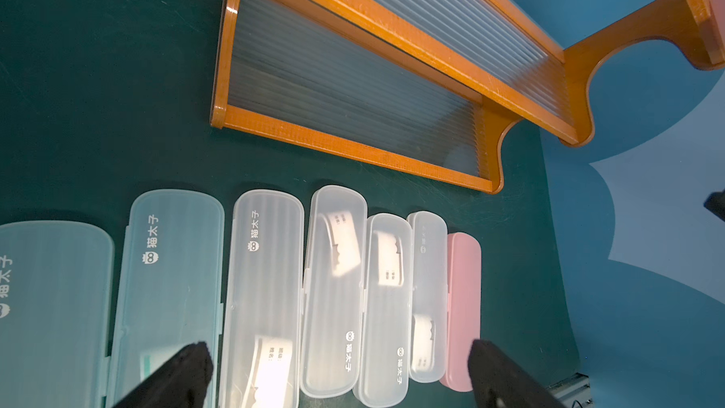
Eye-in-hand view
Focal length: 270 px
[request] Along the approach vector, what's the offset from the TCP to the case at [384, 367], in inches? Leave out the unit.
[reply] 5.2
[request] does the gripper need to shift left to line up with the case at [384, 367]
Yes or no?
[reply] No
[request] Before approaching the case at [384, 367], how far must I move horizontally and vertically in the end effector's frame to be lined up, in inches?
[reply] 2.0 to the right / 9.3 down
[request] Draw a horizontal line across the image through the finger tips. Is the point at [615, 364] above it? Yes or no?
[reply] No
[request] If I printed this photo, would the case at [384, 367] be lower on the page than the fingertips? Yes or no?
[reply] Yes
